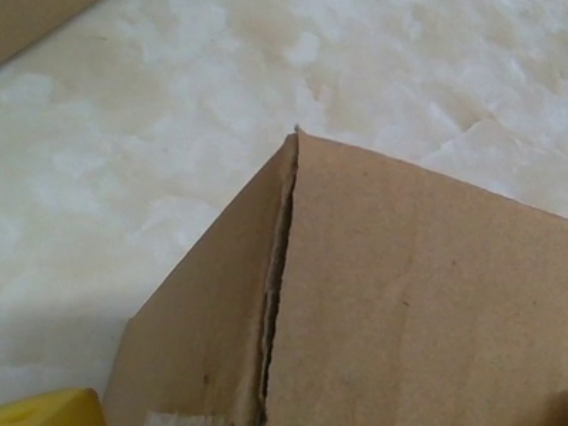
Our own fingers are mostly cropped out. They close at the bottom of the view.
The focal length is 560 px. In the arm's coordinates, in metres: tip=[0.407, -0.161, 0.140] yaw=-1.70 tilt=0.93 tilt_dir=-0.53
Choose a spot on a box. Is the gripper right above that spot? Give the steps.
Box: at (396, 329)
Where the gripper would land: (340, 420)
Gap right in the picture: about 0.001 m
Gap up in the picture: about 0.013 m
Picture right, in the arm's axes = (cos(yaw), sin(yaw)) = (cos(-1.70), sin(-1.70)) = (-0.129, -0.992)
Picture up, in the arm's axes = (-sin(yaw), cos(yaw)) = (0.992, -0.129)
Move = gap right * picture right + gap up * picture up = 0.001 * (-0.129, -0.992) + 0.013 * (0.992, -0.129) = (0.013, -0.003) m
Target = tip + move = (0.407, -0.161) + (0.013, -0.003) = (0.420, -0.164) m
Distance to move = sqrt(0.013^2 + (-0.003)^2) = 0.013 m
Lined up (within 0.02 m)? 0.013 < 0.02, so yes
